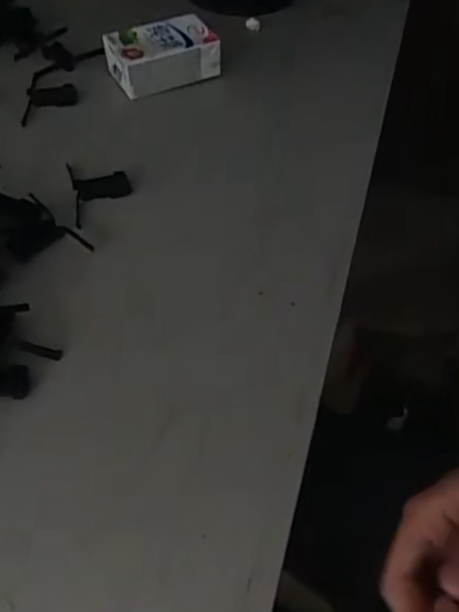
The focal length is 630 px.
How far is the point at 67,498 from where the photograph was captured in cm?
38.8

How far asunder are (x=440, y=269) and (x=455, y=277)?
0.029 meters

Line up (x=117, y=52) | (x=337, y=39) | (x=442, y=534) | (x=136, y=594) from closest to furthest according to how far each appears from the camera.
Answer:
(x=442, y=534) < (x=136, y=594) < (x=117, y=52) < (x=337, y=39)

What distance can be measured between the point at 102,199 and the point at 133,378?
0.197m

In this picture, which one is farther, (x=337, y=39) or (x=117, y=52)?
(x=337, y=39)

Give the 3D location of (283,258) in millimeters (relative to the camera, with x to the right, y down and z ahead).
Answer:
(45, -39, 523)

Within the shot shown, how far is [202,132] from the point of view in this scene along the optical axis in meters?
0.745

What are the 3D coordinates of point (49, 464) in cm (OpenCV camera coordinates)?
(-11.3, 9.9, 40.3)

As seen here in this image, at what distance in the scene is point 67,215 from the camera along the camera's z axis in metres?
0.546

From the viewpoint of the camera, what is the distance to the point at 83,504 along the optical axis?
0.387 m

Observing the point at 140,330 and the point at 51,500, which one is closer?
the point at 51,500

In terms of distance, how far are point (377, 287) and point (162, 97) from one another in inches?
22.46

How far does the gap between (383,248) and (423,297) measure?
4.45 inches

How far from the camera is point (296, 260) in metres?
0.521

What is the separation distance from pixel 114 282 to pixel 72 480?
16.4 centimetres

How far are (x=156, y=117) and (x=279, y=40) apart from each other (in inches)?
7.73

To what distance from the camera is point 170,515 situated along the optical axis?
0.380 meters

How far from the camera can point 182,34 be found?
68.1 cm

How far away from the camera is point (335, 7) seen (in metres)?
0.799

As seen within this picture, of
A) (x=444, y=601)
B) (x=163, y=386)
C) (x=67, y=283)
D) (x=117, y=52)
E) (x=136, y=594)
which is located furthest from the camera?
(x=117, y=52)

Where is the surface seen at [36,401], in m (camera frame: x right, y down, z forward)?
(-0.129, 0.064, 0.432)

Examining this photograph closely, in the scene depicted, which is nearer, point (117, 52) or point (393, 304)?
point (117, 52)

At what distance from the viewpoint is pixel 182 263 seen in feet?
1.719
